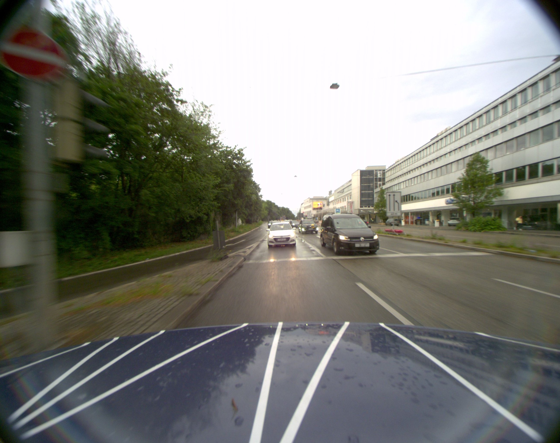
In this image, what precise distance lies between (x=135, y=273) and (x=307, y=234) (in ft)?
52.8

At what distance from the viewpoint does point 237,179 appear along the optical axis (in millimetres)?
21726

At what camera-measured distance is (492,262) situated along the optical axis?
684 cm

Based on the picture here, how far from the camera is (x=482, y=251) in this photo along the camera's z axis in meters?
8.13

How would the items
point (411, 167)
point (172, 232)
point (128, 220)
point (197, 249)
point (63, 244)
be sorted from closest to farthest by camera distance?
point (63, 244) → point (128, 220) → point (197, 249) → point (172, 232) → point (411, 167)

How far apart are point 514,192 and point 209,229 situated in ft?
111

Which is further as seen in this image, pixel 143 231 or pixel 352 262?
pixel 143 231

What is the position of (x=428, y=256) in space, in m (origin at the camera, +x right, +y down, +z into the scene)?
(6.14, 1.35, 8.19)

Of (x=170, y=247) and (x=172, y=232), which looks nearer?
(x=170, y=247)

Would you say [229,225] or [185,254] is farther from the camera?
[229,225]

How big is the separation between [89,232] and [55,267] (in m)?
1.90

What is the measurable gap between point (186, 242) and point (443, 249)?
17.2m

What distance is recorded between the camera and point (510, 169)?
23.2 meters

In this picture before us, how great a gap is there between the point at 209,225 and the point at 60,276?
1110cm

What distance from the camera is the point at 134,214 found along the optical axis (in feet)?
42.9

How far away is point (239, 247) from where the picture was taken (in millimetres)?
14066

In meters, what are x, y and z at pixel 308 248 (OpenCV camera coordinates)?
(1.52, 1.40, 10.99)

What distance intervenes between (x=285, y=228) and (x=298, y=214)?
4934cm

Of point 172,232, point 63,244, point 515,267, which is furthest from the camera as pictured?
point 172,232

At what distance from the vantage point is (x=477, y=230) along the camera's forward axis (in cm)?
2286

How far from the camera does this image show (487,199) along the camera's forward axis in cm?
2298

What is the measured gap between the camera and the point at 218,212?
27541 mm

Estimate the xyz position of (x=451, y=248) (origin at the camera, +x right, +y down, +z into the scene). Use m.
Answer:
(8.21, 1.19, 9.45)
